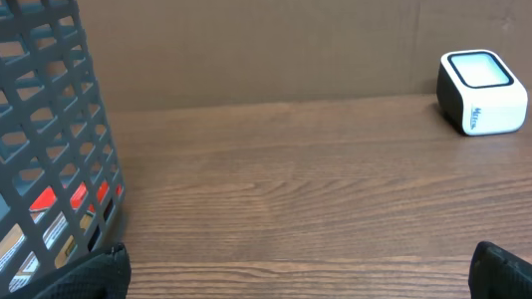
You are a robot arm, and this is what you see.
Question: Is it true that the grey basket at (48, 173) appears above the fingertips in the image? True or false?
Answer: True

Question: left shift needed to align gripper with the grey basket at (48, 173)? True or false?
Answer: True

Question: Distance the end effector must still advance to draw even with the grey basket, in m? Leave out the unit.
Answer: 0.109

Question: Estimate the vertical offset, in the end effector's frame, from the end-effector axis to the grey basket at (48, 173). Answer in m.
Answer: down by 0.037

